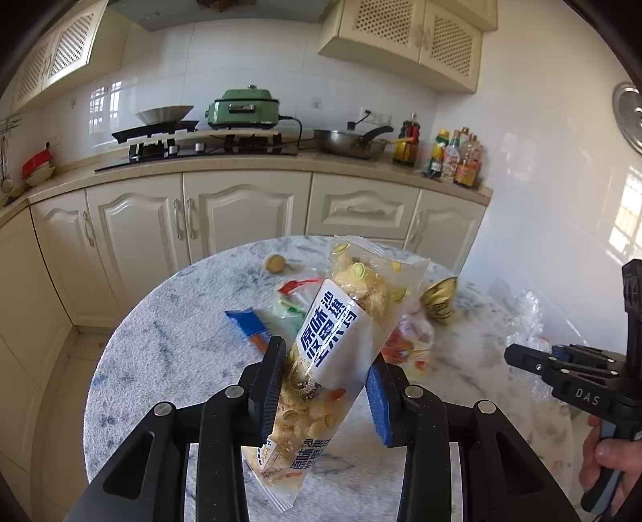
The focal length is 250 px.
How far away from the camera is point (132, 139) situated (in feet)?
1.922

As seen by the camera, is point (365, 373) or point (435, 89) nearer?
point (365, 373)

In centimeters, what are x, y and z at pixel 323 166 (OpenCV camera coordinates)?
(-0.1, -34.7, 70.6)

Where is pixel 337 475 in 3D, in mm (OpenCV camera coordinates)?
(10, 137, 141)

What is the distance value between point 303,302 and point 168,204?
25.29 inches

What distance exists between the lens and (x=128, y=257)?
0.700m

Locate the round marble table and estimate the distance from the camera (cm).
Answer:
[168,341], 21.4 cm

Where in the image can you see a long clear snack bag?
(341, 321)

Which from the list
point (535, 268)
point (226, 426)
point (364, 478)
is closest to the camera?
point (226, 426)

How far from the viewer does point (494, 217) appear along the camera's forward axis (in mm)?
904

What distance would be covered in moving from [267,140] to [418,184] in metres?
0.602

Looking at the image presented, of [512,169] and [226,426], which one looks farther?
[512,169]

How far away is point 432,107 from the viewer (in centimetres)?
111.0

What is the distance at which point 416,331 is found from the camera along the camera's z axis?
24.8 cm

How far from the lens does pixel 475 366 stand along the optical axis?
24.1 cm

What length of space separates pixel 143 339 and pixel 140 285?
0.766m

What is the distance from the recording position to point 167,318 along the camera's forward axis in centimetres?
23.8

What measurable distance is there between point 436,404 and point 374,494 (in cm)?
12.4

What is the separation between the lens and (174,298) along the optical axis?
0.878 feet
